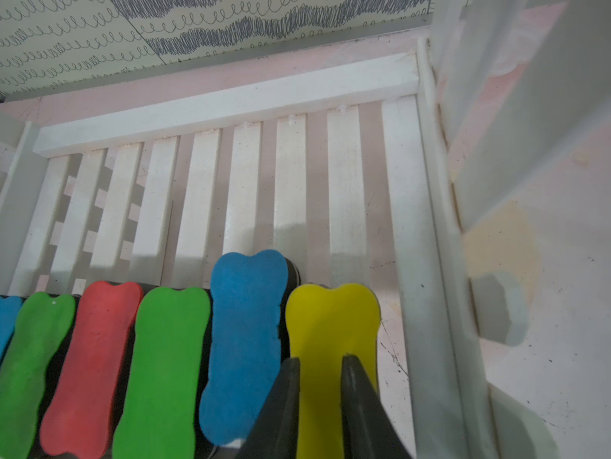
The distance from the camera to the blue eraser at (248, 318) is 0.113 m.
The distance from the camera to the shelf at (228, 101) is 0.164 m.
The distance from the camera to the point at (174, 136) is 0.178 m.
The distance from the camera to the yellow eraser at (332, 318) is 0.102 m.
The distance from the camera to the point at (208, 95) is 0.169 m.
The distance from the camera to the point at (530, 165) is 0.059 m.
